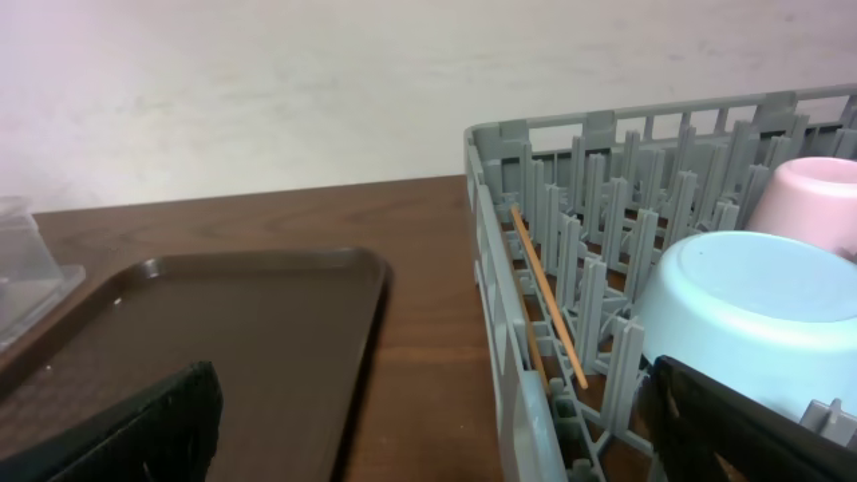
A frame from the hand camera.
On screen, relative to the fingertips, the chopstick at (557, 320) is higher.
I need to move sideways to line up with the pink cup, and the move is 240 mm to the right.
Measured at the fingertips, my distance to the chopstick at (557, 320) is 245 mm.
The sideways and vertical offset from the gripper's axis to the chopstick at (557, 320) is 96 mm to the right and 115 mm down.
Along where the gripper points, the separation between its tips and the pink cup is 185 mm.
